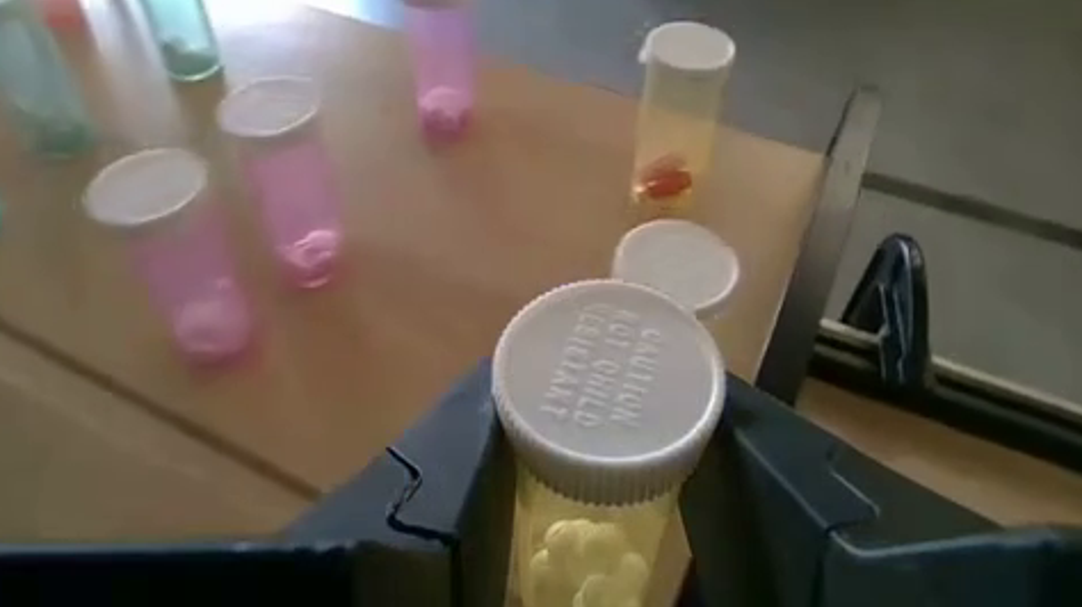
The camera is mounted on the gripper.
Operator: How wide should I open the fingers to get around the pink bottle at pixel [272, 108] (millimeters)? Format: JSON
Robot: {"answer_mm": 23}
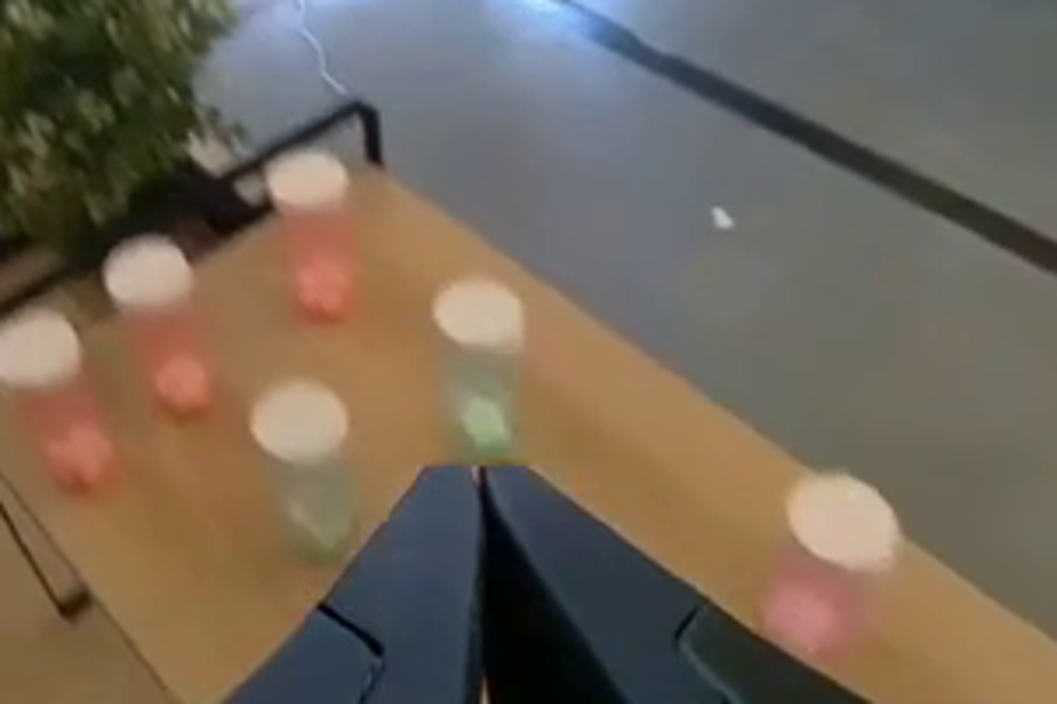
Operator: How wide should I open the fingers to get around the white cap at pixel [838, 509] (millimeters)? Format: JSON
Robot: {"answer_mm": 26}
